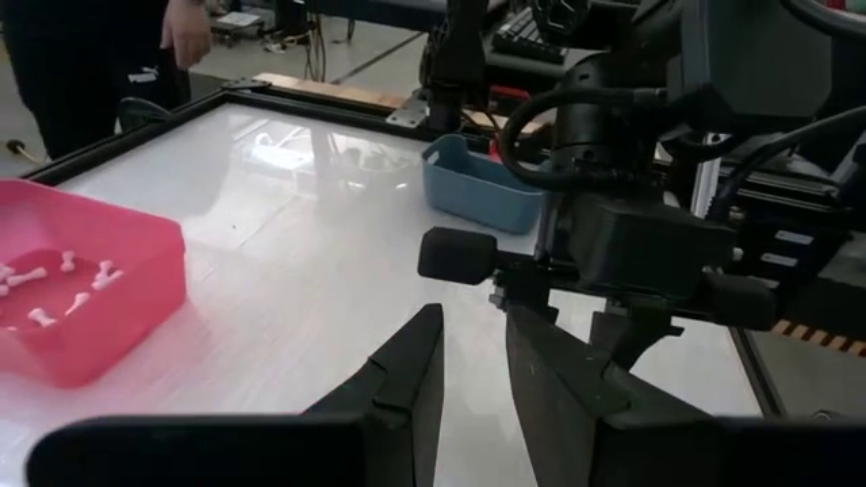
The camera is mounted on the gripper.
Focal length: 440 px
<question>Determine whether the pink bin at (56, 222) lies to the right or left of the gripper in image coordinates.
a: right
b: left</question>
<answer>b</answer>
<question>From the viewpoint of the camera, is the small white bone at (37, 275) to the right or left of the grey-blue bin at (474, 190)?
a: right
b: left</question>
<answer>b</answer>
<question>If someone slid the small white bone over to the grey-blue bin at (474, 190), would it travel up or down in the frame?
a: up
b: down</question>
<answer>a</answer>
